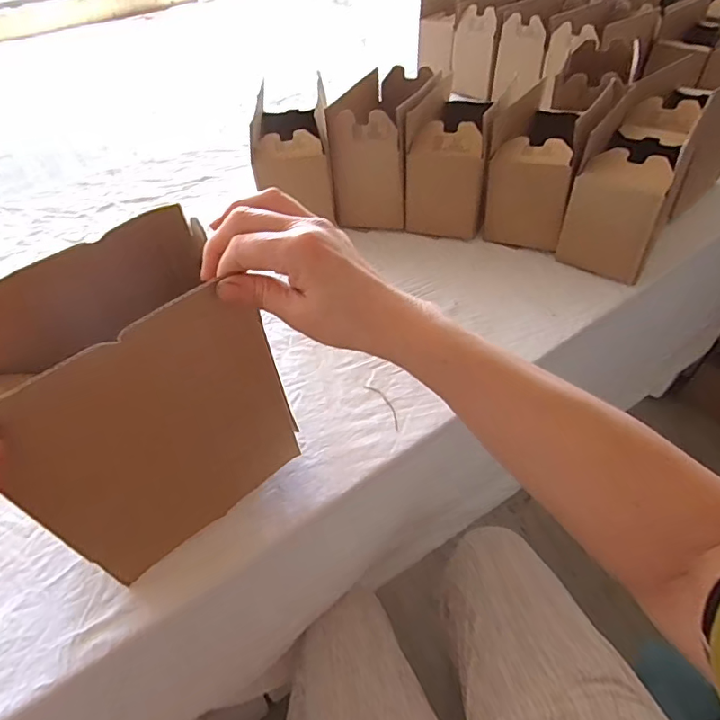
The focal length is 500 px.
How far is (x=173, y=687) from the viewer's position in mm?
580

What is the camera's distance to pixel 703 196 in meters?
0.957

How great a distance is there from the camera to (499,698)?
552 millimetres

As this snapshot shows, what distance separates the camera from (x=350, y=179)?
2.432ft

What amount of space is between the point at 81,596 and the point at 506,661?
1.457 ft

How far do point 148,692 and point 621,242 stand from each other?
78.5 cm

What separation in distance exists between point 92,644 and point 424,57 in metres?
1.358

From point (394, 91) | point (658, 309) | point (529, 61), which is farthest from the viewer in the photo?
point (658, 309)

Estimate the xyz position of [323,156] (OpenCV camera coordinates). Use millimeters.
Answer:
(-53, -290, 690)

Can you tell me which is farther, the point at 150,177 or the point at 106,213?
the point at 150,177

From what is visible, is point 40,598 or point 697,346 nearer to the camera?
point 40,598

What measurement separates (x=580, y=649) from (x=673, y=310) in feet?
2.900

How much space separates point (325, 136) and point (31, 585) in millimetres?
621

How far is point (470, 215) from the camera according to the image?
2.446 feet

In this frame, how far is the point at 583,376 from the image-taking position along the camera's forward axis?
1.303 metres

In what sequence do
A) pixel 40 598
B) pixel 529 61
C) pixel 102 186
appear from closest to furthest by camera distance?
pixel 40 598 < pixel 102 186 < pixel 529 61

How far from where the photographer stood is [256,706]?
0.928 meters

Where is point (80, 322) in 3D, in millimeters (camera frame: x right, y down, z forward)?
(-215, -30, 371)

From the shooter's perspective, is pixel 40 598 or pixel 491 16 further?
pixel 491 16

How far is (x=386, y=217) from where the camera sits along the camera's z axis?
2.538 ft

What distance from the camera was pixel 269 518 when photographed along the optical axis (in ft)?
1.525

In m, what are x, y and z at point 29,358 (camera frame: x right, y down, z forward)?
(-0.247, -0.002, 0.359)

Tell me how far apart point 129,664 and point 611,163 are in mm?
809
